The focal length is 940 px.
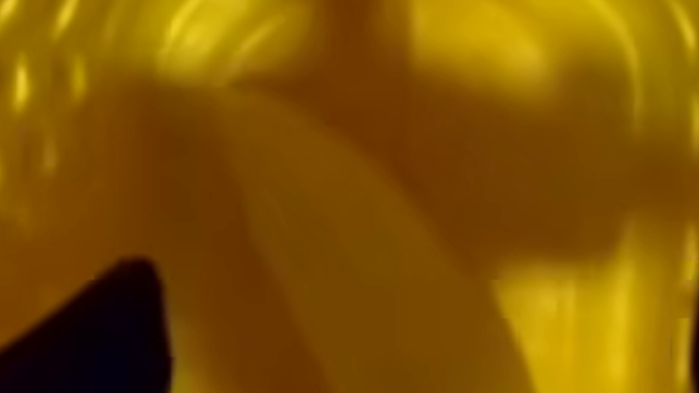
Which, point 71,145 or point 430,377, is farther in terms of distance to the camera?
point 430,377

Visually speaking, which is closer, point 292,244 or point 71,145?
point 71,145

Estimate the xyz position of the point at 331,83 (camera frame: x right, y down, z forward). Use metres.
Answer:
(-0.004, -0.027, 0.220)

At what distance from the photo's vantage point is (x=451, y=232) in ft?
0.74

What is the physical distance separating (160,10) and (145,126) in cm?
2.7

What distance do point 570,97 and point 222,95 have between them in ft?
0.27

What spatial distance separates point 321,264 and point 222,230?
0.03 meters

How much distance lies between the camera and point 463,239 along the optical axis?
0.746ft

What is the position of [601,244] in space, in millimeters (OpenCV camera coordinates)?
(62, 12, 228)

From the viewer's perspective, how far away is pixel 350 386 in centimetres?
22.4

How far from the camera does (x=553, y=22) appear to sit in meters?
0.22

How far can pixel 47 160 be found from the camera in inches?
6.79

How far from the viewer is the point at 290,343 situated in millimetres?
222

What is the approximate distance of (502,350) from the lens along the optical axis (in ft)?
0.76

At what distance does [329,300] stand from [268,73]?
0.06m

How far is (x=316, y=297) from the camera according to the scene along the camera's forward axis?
0.729 feet

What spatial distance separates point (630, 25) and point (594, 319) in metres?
0.07

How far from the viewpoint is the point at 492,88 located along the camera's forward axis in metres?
0.22

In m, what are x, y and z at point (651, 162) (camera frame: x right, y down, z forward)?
(0.074, -0.008, 0.222)

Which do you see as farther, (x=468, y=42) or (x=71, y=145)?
(x=468, y=42)

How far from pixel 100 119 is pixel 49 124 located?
27 millimetres
